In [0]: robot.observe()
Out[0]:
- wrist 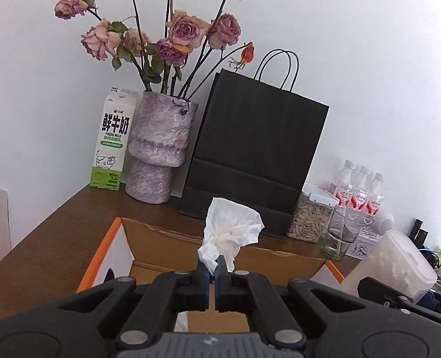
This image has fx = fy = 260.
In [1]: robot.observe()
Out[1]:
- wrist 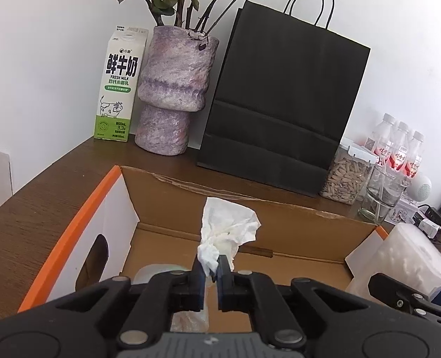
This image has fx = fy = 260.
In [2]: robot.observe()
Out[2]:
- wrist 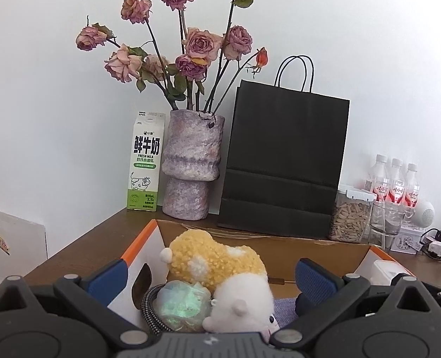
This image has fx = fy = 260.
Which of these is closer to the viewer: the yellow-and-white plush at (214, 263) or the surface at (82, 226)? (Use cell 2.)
yellow-and-white plush at (214, 263)
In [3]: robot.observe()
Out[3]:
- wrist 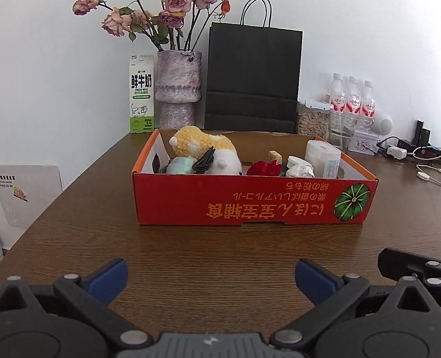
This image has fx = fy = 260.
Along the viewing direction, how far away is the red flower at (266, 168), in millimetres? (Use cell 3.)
363
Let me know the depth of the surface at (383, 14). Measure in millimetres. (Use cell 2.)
576
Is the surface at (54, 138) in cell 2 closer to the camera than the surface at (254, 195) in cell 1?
nope
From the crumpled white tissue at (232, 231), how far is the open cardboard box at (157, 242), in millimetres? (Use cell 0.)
208
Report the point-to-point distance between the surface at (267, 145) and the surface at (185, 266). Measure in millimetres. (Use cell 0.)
315
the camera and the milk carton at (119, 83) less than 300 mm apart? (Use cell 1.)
nope
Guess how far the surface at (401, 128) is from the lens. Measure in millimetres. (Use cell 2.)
620
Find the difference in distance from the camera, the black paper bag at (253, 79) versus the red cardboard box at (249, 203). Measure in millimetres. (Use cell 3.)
363
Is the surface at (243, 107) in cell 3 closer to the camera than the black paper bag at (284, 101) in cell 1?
nope
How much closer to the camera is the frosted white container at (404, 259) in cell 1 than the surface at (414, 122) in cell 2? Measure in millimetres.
460
